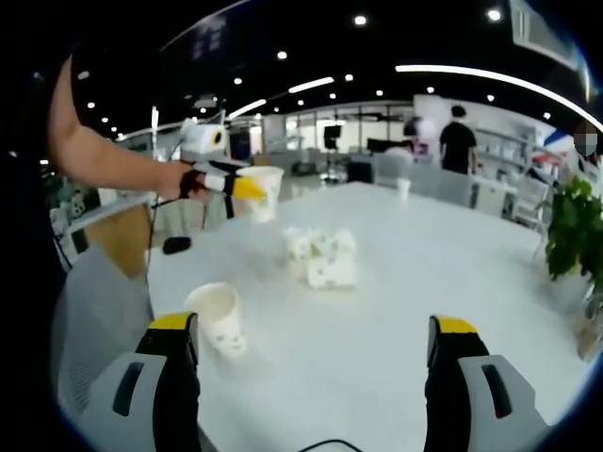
(1) What is the true 3D distance from point (x=240, y=322) to point (x=263, y=209)? Tell me briefly.
Solution: Around 17.4 cm, point to point.
(2) Pick the nearer of point (x=427, y=122) and point (x=278, y=301). Answer in a sentence.
Solution: Point (x=278, y=301) is the nearer one.
(3) What depth does the camera see point (x=301, y=300) at? Tell me briefly.
Solution: Somewhere near 33.3 cm.
(4) For this image, determine the depth of point (x=386, y=140). Answer in a sentence.
Solution: Point (x=386, y=140) sits about 474.7 cm away.
